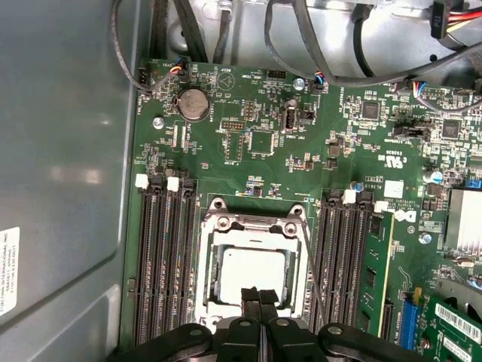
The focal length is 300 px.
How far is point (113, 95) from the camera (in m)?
0.176
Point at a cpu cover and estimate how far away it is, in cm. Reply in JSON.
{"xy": [253, 224], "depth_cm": 20.3}
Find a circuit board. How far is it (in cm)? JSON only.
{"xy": [248, 98], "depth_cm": 20.6}
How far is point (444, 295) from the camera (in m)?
0.181
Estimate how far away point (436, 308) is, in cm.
18.3
